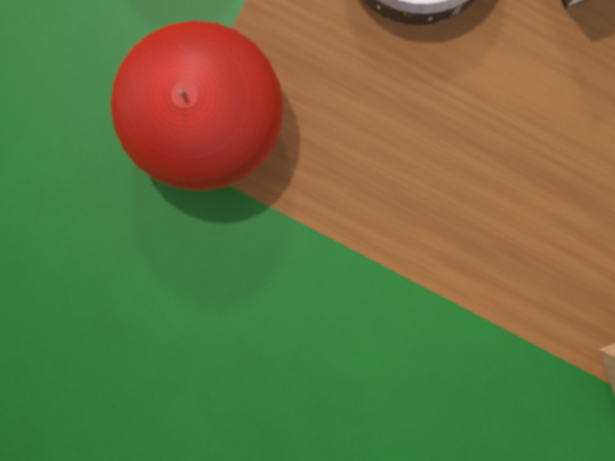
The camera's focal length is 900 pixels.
The distance between the lens and the surface at (192, 203) is 491 mm.
As the crow flies, the surface at (174, 104) to the surface at (185, 142) is 18 mm.
The camera's distance to the surface at (113, 109) comes out to 434 mm.
The Euclidean distance from the surface at (44, 388) to the surface at (241, 89) measures 200 mm.
